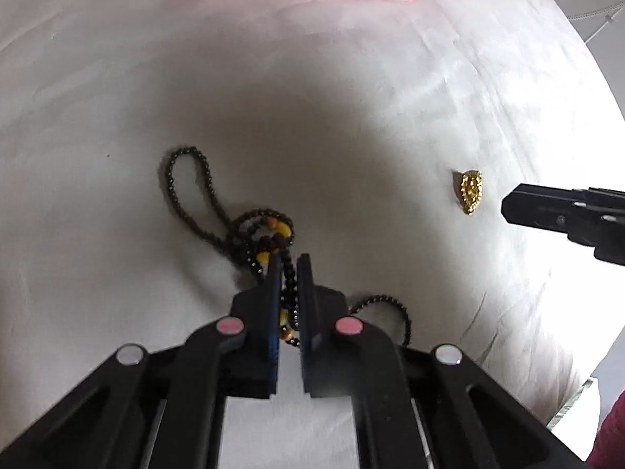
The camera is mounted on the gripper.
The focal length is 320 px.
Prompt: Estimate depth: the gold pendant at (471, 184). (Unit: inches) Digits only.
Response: 7.6

